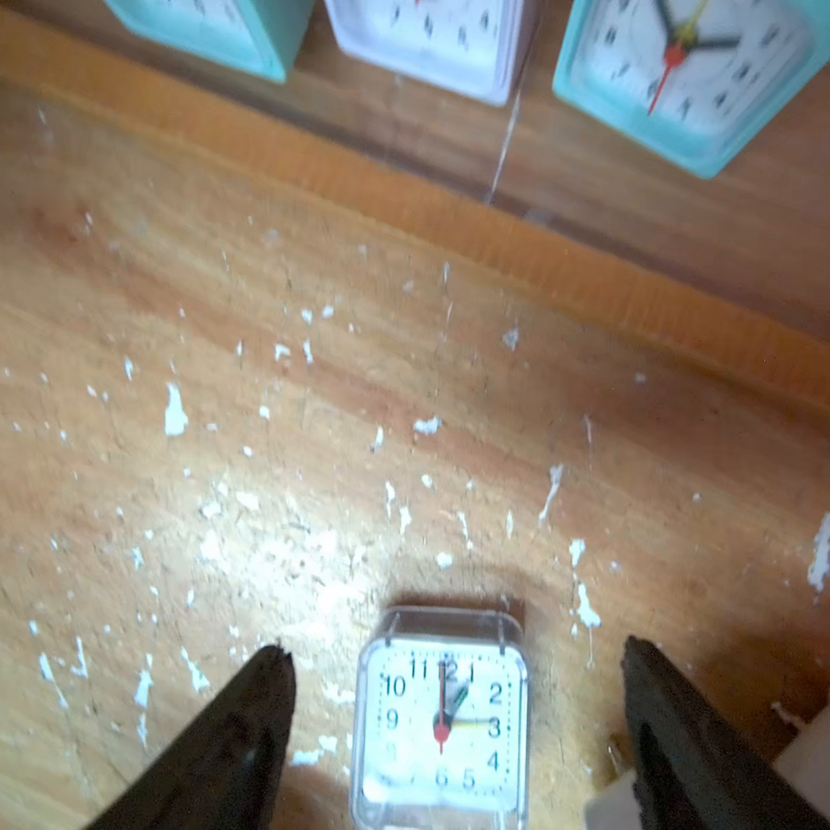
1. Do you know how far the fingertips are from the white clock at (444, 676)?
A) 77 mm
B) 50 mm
A)
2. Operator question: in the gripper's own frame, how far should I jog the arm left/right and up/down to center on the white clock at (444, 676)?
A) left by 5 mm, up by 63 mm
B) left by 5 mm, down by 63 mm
B)
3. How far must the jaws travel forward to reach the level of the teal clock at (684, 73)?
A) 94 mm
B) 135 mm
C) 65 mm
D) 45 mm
A)
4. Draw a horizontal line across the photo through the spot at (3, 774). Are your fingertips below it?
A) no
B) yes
A)
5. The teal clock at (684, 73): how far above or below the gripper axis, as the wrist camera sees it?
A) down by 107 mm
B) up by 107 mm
B)
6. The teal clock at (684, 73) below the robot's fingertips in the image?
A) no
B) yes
A)
